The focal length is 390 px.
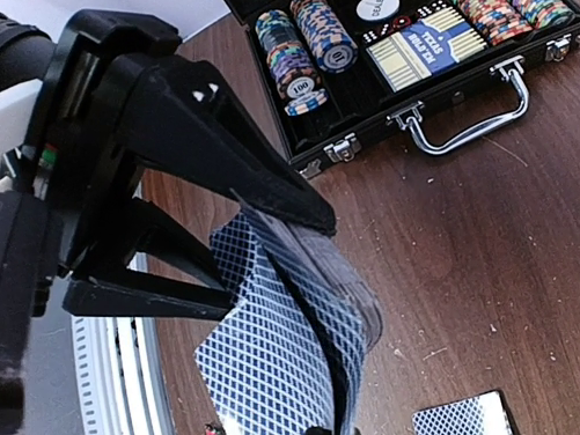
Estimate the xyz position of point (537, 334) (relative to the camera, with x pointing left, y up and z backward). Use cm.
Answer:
(-16.3, -7.8, -21.7)

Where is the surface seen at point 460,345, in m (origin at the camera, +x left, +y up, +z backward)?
(-0.114, -0.087, -0.240)

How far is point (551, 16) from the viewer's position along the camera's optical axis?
0.794ft

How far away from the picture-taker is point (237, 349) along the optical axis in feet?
0.418

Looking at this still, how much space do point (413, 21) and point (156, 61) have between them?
30.9cm

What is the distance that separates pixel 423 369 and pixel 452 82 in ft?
0.705

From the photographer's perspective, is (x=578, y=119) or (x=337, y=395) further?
(x=578, y=119)

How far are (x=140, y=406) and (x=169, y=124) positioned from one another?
13.41 inches

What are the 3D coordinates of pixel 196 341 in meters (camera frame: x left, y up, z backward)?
(0.086, -0.111, -0.336)

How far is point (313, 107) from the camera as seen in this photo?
1.075 ft

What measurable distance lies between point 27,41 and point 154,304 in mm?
104

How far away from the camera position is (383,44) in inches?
12.75

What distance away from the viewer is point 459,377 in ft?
0.762

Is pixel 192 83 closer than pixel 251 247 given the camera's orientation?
Yes

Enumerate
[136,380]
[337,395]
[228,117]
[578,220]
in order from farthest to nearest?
[136,380]
[578,220]
[228,117]
[337,395]

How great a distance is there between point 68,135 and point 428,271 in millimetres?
242

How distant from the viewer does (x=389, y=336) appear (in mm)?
264

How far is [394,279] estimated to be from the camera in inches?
10.91

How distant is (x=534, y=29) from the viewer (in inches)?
10.36

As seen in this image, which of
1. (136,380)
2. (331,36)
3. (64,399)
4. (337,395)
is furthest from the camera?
(64,399)

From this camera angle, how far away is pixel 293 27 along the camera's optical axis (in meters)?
0.376

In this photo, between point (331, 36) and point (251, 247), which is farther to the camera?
point (331, 36)

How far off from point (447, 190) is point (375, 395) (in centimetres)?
16.1
